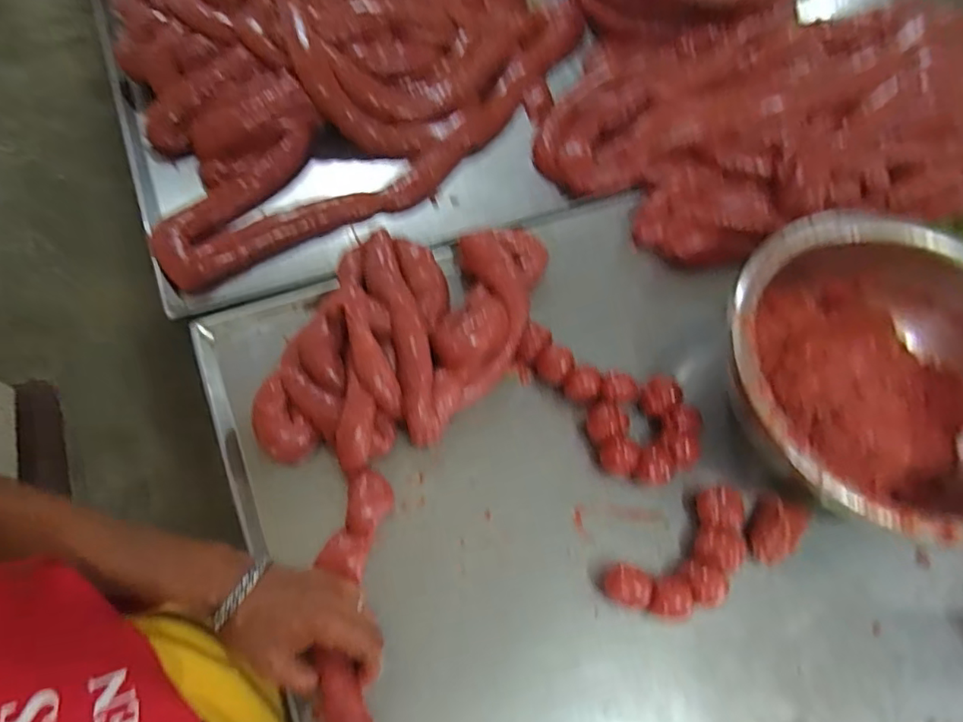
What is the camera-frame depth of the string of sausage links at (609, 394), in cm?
51.6
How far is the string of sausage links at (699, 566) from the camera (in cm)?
48.8
